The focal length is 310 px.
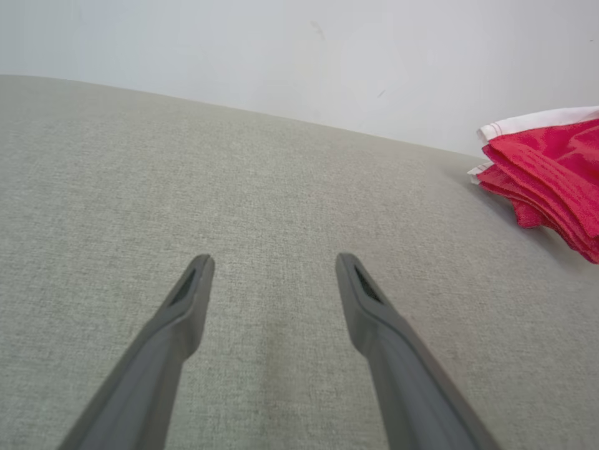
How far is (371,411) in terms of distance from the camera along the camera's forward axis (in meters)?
0.144

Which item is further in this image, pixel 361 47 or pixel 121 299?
pixel 361 47

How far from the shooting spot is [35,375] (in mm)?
113

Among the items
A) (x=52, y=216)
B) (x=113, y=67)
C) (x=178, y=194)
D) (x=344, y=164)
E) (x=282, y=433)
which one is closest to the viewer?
(x=282, y=433)

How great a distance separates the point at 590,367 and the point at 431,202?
0.495 ft

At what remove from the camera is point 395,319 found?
3.01 inches

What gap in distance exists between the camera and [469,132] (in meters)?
0.725

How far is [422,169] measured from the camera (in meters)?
0.335

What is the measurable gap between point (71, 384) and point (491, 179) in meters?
0.345

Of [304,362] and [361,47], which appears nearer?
[304,362]

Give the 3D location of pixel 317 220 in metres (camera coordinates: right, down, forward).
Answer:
(0.012, -0.003, 0.222)

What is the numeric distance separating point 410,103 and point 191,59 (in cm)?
45.5

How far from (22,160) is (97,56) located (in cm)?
46.4

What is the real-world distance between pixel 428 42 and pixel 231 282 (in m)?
0.634

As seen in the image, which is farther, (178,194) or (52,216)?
(178,194)

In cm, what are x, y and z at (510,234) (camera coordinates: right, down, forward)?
(17.9, 0.8, 27.8)

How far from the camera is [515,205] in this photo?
11.57 inches

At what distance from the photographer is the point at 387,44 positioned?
1.910ft

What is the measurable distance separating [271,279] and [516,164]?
240 millimetres

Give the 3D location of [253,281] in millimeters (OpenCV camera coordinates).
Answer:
(-26, 31, 170)

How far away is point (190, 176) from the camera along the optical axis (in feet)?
0.727

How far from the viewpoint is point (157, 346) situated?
0.065 metres

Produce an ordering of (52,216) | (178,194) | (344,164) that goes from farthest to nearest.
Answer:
(344,164) → (178,194) → (52,216)
